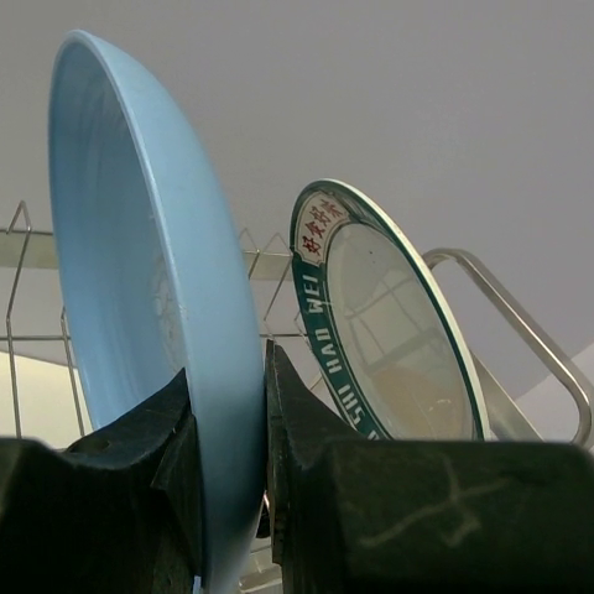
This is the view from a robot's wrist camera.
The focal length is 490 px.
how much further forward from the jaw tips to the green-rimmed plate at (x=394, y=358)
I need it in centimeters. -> about 7.2 cm
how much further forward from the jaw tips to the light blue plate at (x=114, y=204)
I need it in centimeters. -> about 9.4 cm
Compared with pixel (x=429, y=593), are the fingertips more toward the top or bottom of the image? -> top
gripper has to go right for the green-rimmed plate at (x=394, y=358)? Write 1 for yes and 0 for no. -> 1
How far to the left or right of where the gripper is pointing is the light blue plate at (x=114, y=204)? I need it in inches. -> left: 2.5 in
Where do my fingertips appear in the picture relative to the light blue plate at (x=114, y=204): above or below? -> below
